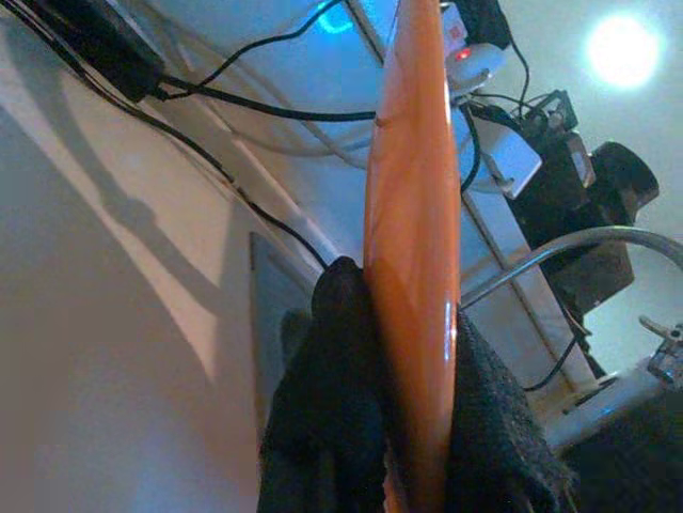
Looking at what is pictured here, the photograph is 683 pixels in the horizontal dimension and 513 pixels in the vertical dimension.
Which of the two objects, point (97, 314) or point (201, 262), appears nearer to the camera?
point (97, 314)

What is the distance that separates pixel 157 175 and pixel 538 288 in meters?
0.505

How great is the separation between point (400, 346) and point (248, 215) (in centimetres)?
38.6

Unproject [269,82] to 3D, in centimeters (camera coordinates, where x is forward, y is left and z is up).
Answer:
(39.7, 6.6, 17.0)

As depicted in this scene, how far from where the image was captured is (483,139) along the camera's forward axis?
18.45 inches

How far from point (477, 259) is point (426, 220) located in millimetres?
536

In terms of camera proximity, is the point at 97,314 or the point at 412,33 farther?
the point at 97,314

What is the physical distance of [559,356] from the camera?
689 mm

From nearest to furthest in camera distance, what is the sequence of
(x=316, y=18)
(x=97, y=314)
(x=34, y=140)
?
1. (x=97, y=314)
2. (x=34, y=140)
3. (x=316, y=18)

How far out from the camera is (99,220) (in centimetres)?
21.9

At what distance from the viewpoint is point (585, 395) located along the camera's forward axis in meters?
0.693

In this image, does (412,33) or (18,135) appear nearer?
(412,33)

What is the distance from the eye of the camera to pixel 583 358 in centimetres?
70.2

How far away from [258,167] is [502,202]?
288 millimetres

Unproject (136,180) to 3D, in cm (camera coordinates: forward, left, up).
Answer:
(27.9, 13.4, 5.6)

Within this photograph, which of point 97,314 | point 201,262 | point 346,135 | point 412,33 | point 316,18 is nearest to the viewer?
point 412,33

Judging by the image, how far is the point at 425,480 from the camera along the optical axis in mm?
62

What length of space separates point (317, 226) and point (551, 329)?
0.404 metres

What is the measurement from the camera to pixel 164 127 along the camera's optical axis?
1.181 feet

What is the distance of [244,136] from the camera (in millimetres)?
434

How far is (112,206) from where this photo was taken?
23.7cm

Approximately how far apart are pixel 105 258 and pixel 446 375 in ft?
0.634

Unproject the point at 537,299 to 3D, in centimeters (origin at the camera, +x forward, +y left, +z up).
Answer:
(61.0, -28.1, -4.9)
